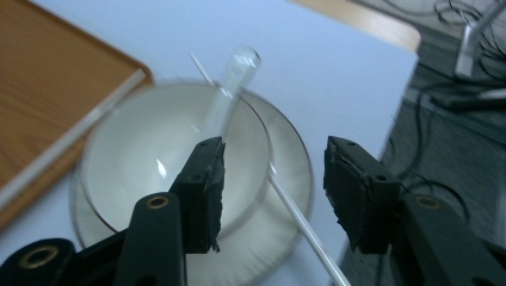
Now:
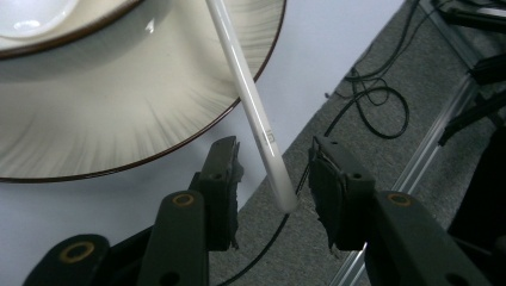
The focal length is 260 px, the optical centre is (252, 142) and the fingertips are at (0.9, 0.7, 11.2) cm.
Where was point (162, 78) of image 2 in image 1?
[253, 229]
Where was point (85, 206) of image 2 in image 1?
out of view
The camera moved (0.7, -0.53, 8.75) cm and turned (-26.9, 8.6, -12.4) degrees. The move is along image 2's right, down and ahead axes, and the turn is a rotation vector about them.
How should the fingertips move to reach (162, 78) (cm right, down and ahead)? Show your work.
Match in image 1: (253, 229)
Lens distortion: small
Without the rotation = (253, 229) rotated by (26.9, -8.6, 12.4) degrees = (209, 99)
Parallax in x = 209 − 162 = 47 px
Pixels from centre = 209 − 252 = -43 px
Depth = (focal length × move right − pixels from centre × move ahead) ÷ parallax = (260 × 0.7 − (-43) × 8.75) ÷ 47 = (182 − (-376.25)) ÷ 47 = 558.25 ÷ 47 = 11.9 cm
Right of the camera = (x − centre x) × depth ÷ focal length = (162 − 252) × 11.9 ÷ 260 = -4.1 cm
Down from the camera = (y − centre y) × depth ÷ focal length = (78 − 142) × 11.9 ÷ 260 = -2.9 cm
Offset = (right, down, depth) − fingertips = (-4.1, -2.9, 11.9) − (0.9, 0.7, 11.2) = (-5.0, -3.6, 0.7) cm
Between the fingers? no
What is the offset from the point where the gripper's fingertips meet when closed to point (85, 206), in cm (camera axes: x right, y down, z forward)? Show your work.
Match in image 1: out of view, so can't triangulate
Depth ≈ 12.0 cm
Right of the camera = (x − centre x) × depth ÷ focal length = (85 − 252) × 12.0 ÷ 260 = -7.7 cm
Down from the camera = (y − centre y) × depth ÷ focal length = (206 − 142) × 12.0 ÷ 260 = 3.0 cm
Offset = (right, down, depth) − fingertips = (-7.7, 3.0, 12.0) − (0.9, 0.7, 11.2) = (-8.6, 2.3, 0.8) cm
Between the fingers? no
